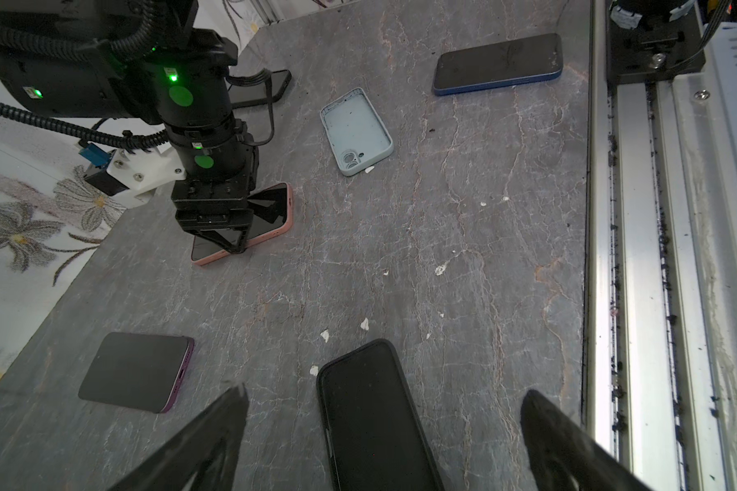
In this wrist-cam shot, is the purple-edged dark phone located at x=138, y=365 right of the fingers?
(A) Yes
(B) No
B
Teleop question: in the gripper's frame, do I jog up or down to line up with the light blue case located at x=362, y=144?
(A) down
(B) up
B
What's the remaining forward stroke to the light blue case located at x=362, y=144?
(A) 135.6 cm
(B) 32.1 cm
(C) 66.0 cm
B
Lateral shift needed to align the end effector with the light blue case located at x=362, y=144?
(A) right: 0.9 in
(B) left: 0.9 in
B
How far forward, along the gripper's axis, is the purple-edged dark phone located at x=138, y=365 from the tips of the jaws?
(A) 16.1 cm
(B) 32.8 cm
A
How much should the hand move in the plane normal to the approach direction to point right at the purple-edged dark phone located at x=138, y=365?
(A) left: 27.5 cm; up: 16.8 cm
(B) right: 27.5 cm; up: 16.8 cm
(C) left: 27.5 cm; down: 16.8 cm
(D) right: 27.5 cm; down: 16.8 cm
C
